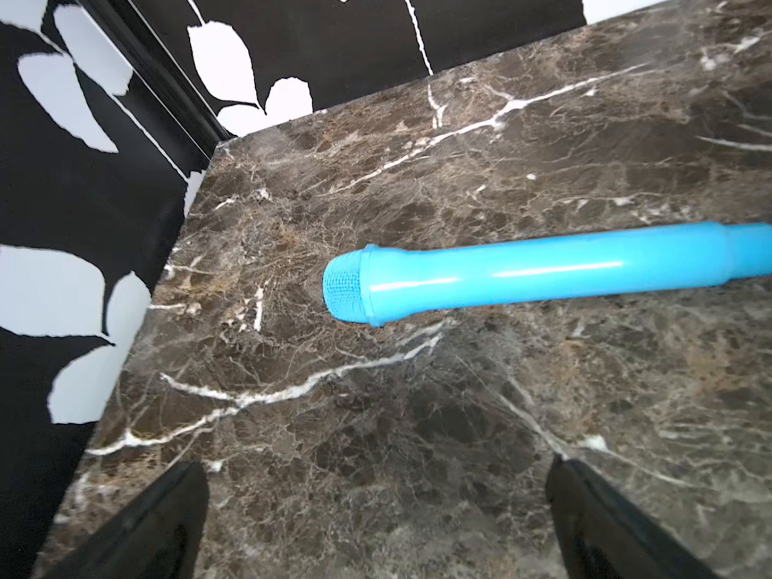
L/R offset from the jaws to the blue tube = 96 millimeters to the right.
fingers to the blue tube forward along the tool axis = 111 millimeters.
